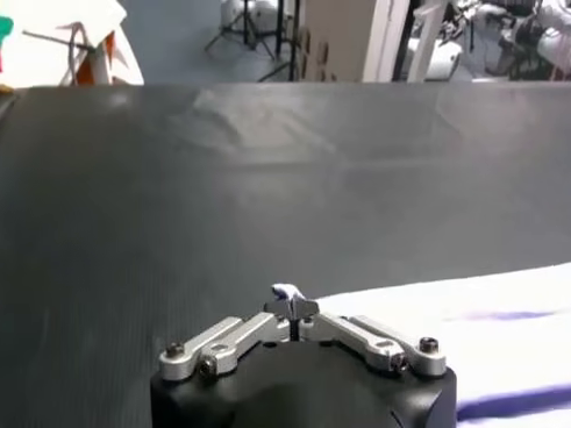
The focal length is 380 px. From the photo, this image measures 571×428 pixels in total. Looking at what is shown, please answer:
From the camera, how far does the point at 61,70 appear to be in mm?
557

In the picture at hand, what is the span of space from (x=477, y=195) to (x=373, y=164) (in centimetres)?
10.1

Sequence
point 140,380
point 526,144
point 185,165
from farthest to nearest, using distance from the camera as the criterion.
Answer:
point 526,144
point 185,165
point 140,380

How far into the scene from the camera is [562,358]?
0.258 metres

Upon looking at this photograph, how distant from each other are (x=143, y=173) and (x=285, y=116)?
18.6 centimetres

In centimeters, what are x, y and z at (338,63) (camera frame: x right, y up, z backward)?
(20.6, 58.0, -147.9)

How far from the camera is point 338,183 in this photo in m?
0.361

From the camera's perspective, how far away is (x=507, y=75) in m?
2.256

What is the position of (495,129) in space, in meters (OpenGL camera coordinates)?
(0.259, 0.103, -0.474)

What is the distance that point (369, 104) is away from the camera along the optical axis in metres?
0.499

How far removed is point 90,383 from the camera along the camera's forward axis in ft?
0.655

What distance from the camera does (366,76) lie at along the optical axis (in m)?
1.303

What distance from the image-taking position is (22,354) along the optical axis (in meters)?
0.208

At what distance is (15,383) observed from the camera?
195 millimetres

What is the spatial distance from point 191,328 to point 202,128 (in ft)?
0.827

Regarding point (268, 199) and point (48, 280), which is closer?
point (48, 280)

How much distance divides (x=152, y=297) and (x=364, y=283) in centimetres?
14.4

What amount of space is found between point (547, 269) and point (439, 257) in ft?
0.262

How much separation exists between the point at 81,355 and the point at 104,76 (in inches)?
36.97

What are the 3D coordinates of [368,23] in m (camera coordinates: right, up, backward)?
(0.263, 0.605, -1.221)

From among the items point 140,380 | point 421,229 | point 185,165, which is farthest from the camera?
point 185,165

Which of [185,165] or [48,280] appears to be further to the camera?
[185,165]
